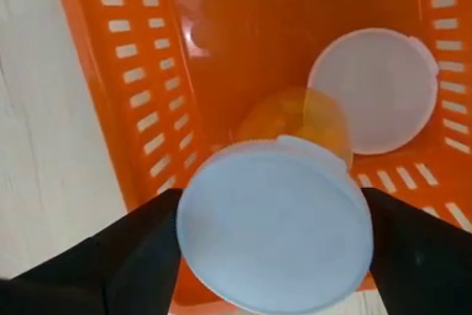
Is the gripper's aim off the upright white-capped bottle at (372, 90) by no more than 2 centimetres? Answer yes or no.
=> no
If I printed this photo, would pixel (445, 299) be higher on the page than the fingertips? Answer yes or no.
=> no
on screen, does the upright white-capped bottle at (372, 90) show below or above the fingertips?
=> above
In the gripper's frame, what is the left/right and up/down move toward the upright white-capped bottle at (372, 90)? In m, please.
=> right: 0.037 metres, up: 0.022 metres
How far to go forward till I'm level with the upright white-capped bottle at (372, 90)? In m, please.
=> 0.042 metres
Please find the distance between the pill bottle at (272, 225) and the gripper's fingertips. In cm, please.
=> 3.1 centimetres
